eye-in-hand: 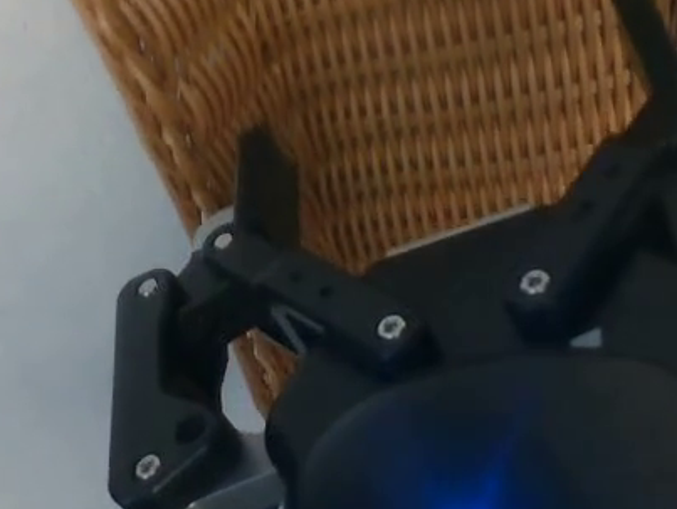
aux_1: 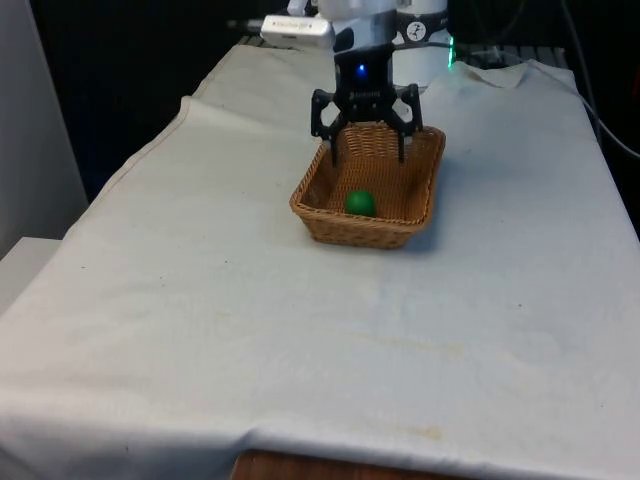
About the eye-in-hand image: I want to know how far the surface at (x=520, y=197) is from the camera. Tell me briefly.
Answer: Roughly 37.3 cm from the viewpoint.
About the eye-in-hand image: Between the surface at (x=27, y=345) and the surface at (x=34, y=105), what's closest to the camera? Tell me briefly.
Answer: The surface at (x=34, y=105), by the look of it.
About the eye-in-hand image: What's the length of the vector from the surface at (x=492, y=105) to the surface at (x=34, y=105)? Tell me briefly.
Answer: Somewhere around 16.7 cm.
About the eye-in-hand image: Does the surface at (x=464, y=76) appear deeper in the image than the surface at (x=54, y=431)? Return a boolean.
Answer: false
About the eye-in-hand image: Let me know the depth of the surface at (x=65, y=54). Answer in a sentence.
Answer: That's 35.9 cm.
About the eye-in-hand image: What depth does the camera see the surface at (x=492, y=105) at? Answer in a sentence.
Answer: I'd say 34.5 cm.
